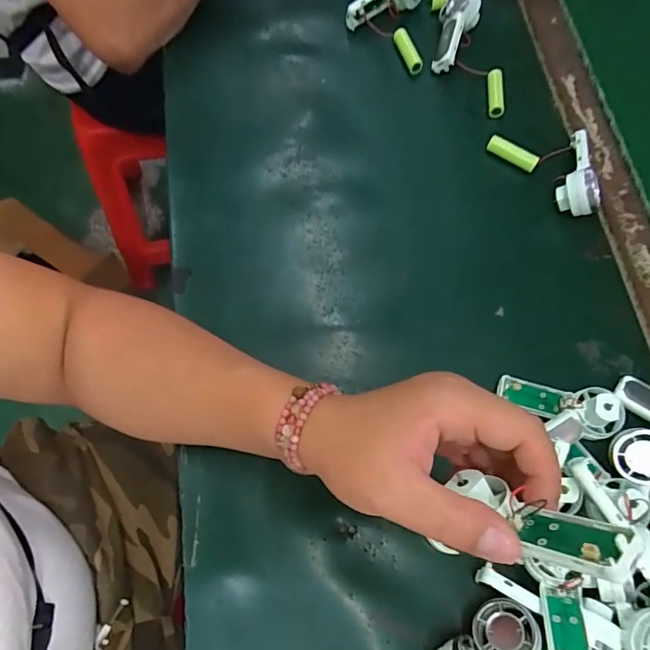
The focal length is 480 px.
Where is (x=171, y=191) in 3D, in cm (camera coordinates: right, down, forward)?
(-14.5, -12.0, 46.3)

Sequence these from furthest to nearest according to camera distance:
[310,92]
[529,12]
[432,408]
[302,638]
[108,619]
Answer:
[529,12]
[310,92]
[108,619]
[302,638]
[432,408]

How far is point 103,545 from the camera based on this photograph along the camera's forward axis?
393 millimetres

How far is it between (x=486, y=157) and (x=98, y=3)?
15.13 inches

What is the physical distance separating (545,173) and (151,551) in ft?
1.72

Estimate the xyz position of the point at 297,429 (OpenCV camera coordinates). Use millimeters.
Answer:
(-16, 61, 266)

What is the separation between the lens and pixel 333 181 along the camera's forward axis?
0.48m

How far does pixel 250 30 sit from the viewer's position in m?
0.56

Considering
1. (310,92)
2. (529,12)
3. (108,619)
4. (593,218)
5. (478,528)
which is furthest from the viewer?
(529,12)

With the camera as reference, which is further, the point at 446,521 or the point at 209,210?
the point at 209,210

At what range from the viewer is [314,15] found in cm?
55.5

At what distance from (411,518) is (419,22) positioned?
1.704ft

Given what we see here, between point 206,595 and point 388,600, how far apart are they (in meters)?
0.13

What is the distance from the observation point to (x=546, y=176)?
0.47 m

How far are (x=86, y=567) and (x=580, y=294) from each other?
0.49m

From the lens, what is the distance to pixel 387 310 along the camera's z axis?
1.390ft

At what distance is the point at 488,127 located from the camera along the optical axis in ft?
1.62

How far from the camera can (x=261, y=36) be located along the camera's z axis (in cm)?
55.3

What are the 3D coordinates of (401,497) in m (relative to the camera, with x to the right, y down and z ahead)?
(0.035, 0.081, 0.214)

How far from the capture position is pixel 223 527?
33.9 centimetres

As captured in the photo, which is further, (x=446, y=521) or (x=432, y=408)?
(x=432, y=408)

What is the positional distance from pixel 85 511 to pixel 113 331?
0.631 ft

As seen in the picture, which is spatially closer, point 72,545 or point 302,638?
point 302,638
